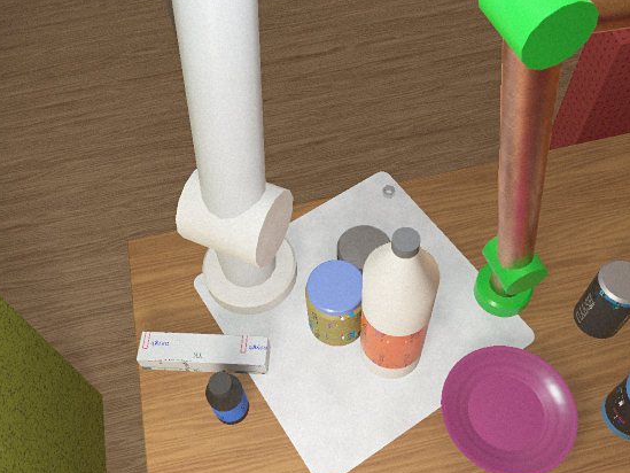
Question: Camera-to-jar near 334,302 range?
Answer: Roughly 87 cm.

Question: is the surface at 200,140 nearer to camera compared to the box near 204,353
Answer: Yes.

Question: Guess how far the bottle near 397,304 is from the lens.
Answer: Roughly 73 cm.

